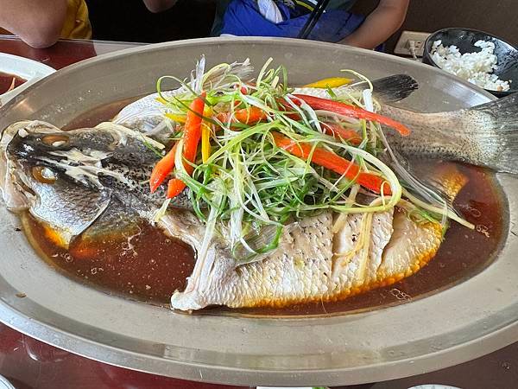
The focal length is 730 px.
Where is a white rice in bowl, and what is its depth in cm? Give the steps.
Pixel: (470, 64)
Edge pixels: (432, 48), (510, 81)
Size in pixels = √((510 - 432)² + (81 - 48)²) = 85 px
Actual size ≈ 9.5 cm
Distance = focal length · actual size / size in pixels = 730 · 9.5 / 85 = 81.6 cm
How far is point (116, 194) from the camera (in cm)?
55.9
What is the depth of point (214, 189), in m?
0.541
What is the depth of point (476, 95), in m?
0.711
